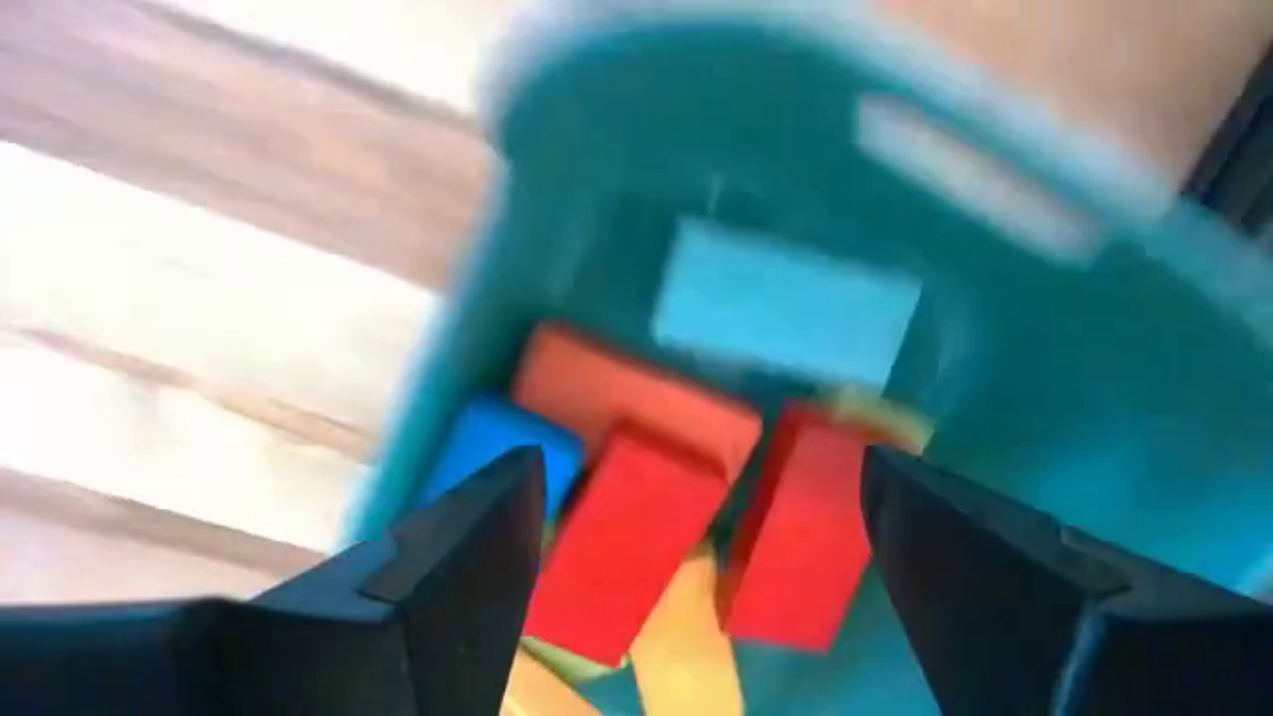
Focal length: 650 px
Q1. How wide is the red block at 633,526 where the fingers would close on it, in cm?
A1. roughly 3.2 cm

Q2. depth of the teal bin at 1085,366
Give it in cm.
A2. roughly 18.0 cm

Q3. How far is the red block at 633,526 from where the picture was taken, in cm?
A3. roughly 16.0 cm

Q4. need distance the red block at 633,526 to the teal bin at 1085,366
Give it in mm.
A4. roughly 133 mm

